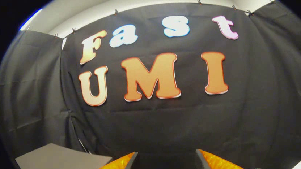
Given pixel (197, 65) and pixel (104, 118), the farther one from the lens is pixel (104, 118).
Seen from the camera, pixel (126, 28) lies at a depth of 861 mm.
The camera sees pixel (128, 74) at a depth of 792 mm.
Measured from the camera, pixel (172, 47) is 747 mm away.
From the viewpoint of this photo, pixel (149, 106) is 756 mm away.
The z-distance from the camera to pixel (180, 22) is 763 mm.
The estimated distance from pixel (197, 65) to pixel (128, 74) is 460 mm.
